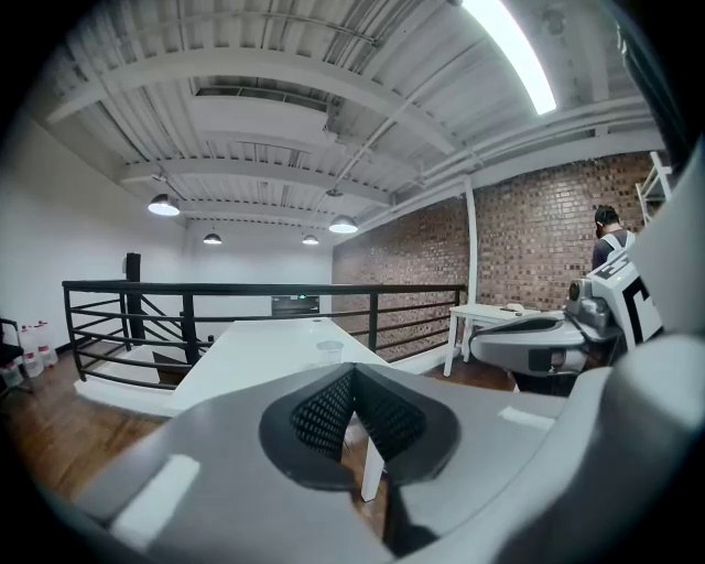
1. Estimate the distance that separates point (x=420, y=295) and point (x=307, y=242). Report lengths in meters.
3.72 meters
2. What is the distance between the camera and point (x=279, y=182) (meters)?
2.55 meters
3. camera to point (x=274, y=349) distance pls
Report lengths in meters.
0.58 meters
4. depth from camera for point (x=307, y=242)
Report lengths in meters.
5.08 meters
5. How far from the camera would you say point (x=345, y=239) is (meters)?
5.71 meters
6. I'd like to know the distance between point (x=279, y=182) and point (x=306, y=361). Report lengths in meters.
3.08 meters
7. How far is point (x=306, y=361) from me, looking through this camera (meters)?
0.51 meters
